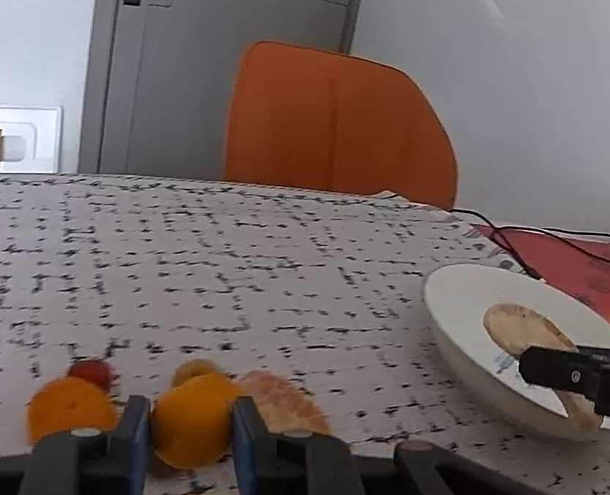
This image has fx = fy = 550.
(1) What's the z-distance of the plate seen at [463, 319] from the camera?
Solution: Depth: 41.4cm.
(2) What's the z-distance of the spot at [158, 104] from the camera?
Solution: Depth: 167.7cm.
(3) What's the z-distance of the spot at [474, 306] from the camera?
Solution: Depth: 43.1cm.
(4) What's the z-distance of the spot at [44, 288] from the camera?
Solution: Depth: 32.4cm.
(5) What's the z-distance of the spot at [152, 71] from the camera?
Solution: Depth: 162.5cm.
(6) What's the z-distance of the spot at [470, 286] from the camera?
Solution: Depth: 43.9cm.
